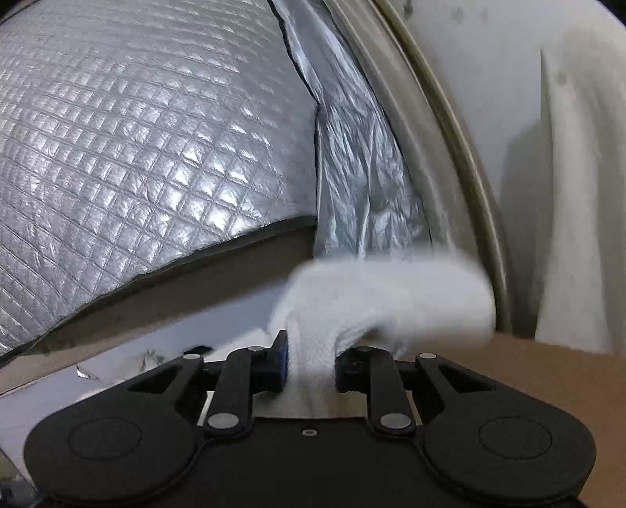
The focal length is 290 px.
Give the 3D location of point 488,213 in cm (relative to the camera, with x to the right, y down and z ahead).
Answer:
(55.1, -18.7, 74.1)

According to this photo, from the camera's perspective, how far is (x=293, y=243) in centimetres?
83.5

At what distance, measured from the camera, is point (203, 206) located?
0.622 meters

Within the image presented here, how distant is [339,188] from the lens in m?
0.821

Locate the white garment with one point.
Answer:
(391, 301)

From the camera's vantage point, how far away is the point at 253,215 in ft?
2.146

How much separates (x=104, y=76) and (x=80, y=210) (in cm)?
44.0

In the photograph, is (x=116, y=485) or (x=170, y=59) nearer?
(x=116, y=485)

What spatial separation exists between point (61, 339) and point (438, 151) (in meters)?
1.229

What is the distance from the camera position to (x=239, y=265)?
2.563 ft

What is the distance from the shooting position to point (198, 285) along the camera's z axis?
74.2 centimetres

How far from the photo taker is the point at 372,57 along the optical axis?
723 mm

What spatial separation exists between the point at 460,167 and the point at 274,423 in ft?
3.138

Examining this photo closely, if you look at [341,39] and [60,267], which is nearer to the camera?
[60,267]

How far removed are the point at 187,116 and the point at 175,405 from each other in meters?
0.759

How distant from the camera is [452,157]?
78.9cm

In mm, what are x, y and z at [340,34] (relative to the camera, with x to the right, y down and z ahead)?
(123, -836, 749)

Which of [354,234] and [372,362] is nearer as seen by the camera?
[372,362]
